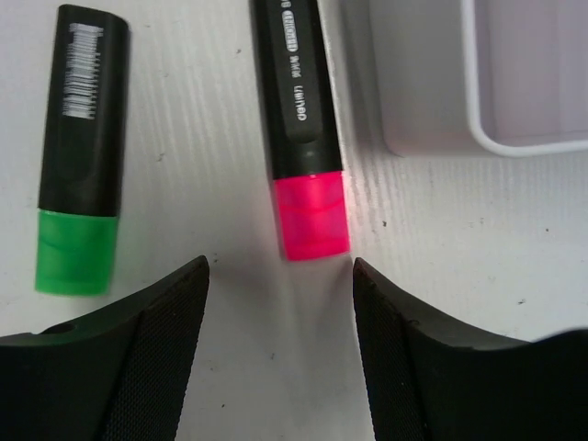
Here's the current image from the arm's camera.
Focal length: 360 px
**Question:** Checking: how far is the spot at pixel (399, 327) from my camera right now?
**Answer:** 0.083 metres

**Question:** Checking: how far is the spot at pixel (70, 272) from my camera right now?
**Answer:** 0.134 metres

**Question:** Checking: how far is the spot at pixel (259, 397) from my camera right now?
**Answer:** 0.162 metres

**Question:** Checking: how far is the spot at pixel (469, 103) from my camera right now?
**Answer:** 0.080 metres

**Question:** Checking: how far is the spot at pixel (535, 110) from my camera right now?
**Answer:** 0.123 metres

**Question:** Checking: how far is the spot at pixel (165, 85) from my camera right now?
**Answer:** 0.140 metres

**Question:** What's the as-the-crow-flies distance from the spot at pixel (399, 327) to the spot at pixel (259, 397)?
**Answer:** 0.104 metres

